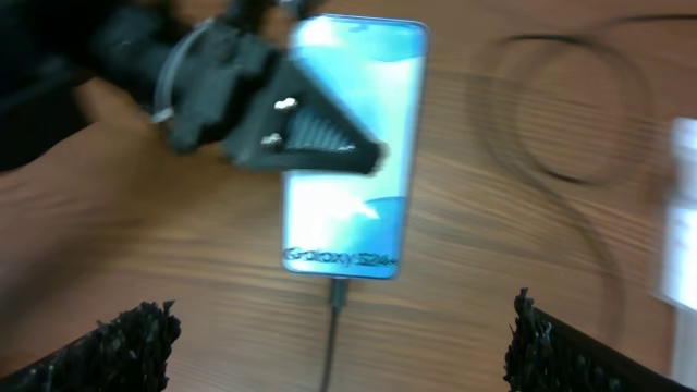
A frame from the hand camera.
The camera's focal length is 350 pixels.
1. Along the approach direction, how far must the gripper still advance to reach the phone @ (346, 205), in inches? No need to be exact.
4
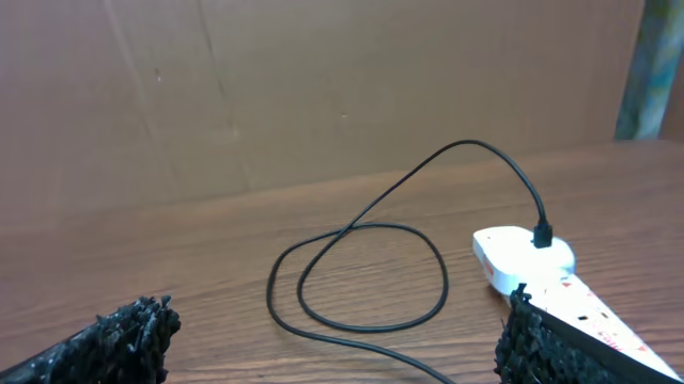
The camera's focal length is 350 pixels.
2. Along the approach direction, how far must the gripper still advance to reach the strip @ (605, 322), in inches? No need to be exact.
5
